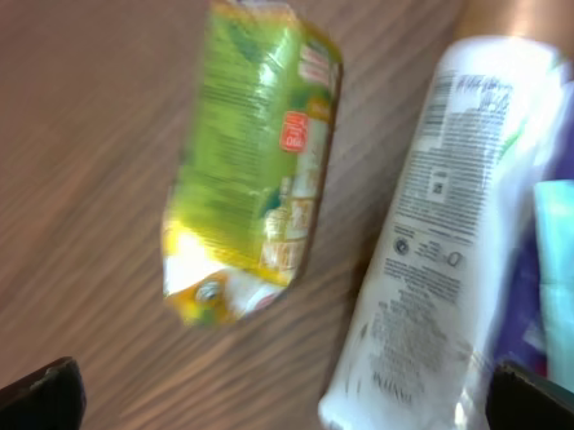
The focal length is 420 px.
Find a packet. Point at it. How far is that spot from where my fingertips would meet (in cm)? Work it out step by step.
Where the fingertips would meet: pixel (282, 384), depth ≈ 9.5 cm
Packet: pixel (239, 218), depth ≈ 17.9 cm
Ahead = object depth - fingertip depth = 17.9 - 9.5 = 8.4 cm
Right of the fingertips ≈ -1.8 cm
Down from the fingertips ≈ -4.0 cm
Straight-line distance = √(ahead² + right² + down²) = √(8.4² + (-1.8)² + (-4.0)²) = 9.5 cm
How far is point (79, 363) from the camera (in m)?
0.245
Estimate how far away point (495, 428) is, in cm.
9.3
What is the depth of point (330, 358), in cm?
22.1
